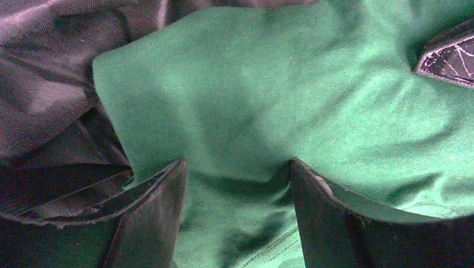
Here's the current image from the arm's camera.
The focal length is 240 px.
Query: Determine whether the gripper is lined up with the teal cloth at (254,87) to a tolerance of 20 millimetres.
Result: No
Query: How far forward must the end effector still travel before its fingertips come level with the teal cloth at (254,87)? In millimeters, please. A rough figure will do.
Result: 14
